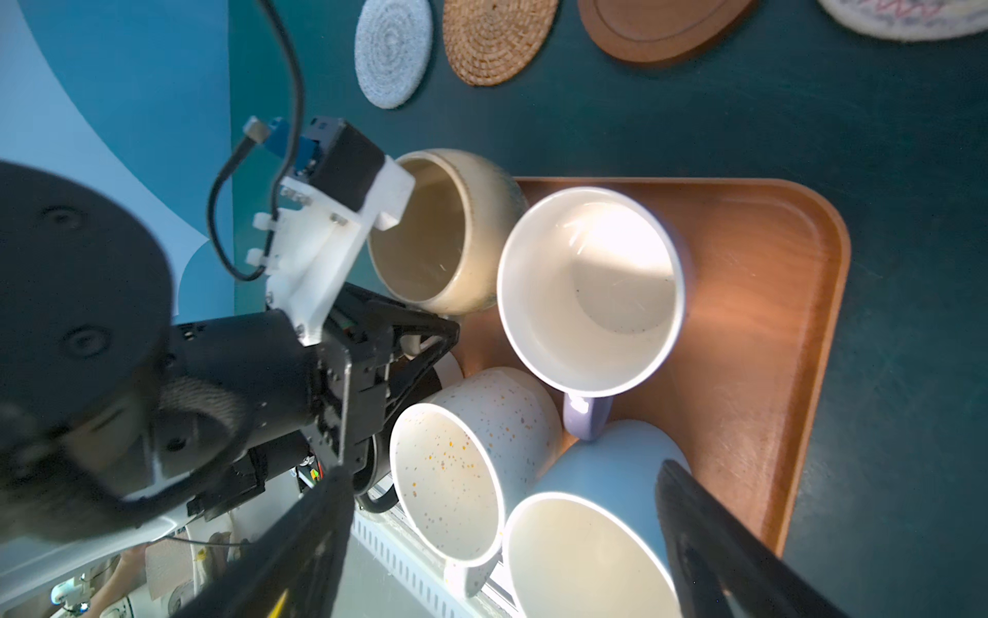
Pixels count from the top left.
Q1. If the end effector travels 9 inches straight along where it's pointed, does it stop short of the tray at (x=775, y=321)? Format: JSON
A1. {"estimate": false}

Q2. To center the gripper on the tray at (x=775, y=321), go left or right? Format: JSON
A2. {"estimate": "right"}

